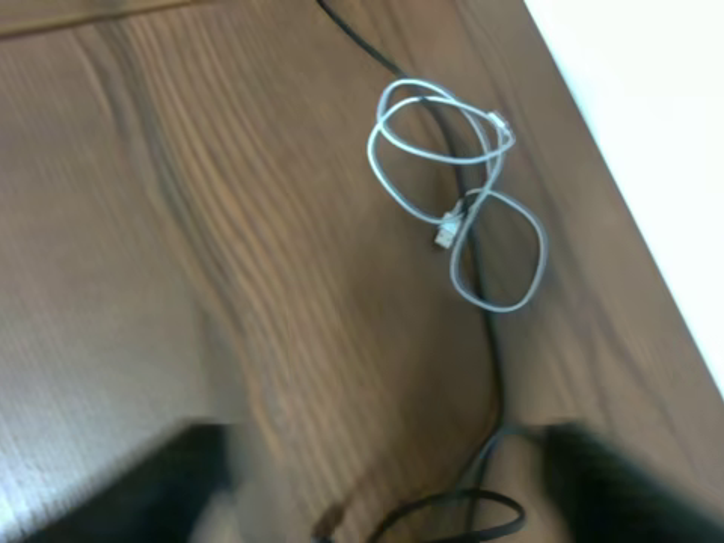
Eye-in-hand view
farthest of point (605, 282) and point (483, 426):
Point (605, 282).
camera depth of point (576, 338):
37.7 cm.
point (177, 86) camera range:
32.1 cm.
